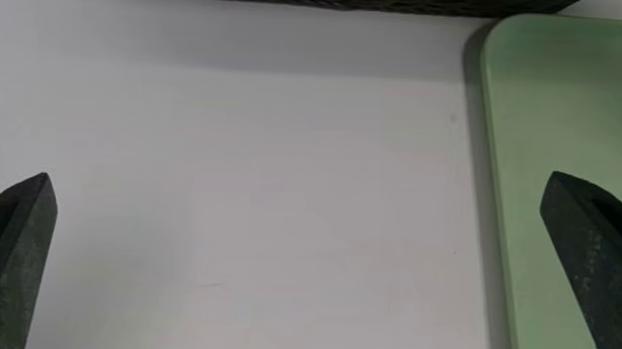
Operator: Give me the depth of the point at (x=619, y=257).
[A] 10.1 cm
[B] 17.5 cm
[C] 3.4 cm
[D] 5.8 cm
Robot: [A] 10.1 cm
Operator: How far does the point at (x=402, y=205) sit from the point at (x=619, y=257)?
[A] 87.6 cm
[B] 14.2 cm
[C] 47.7 cm
[D] 26.0 cm
Robot: [D] 26.0 cm
Operator: Work out how far the point at (x=185, y=44) is from the point at (x=616, y=254).
[A] 22.3 cm
[B] 32.3 cm
Robot: [B] 32.3 cm
